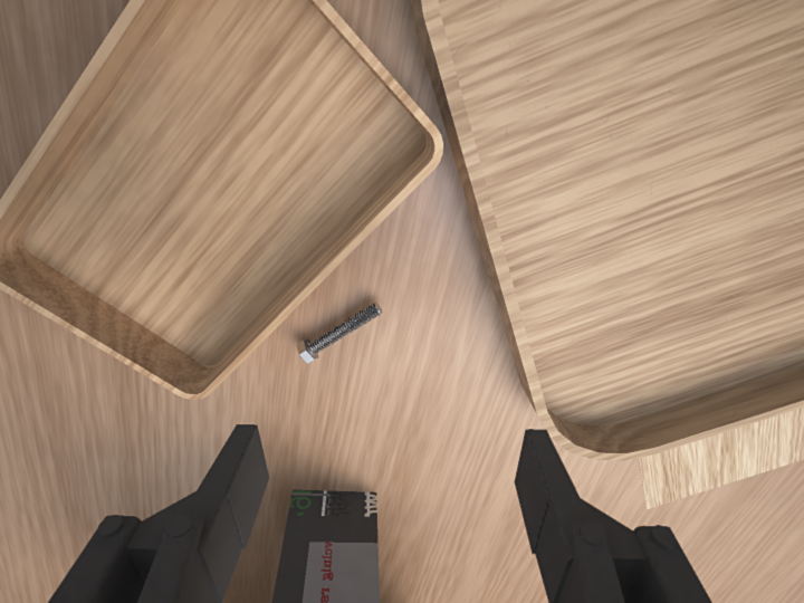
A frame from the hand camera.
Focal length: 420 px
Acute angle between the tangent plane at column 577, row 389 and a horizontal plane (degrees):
0
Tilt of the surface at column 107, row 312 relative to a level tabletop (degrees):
89
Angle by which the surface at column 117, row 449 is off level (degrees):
0
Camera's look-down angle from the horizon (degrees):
63
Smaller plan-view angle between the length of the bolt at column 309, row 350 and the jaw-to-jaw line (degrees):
33
